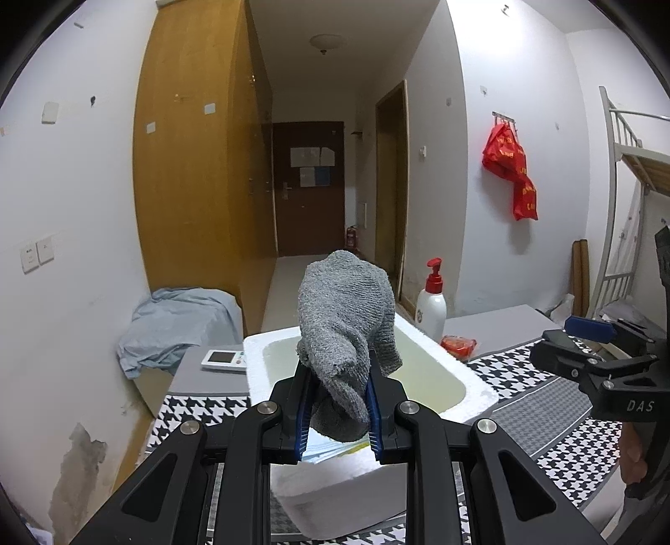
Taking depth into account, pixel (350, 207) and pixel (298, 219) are 0.79 metres apart.
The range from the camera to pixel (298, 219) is 3.69 metres.
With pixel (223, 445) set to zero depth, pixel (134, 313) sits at 1.00 metres.
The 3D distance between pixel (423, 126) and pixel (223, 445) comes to 2.02 metres.
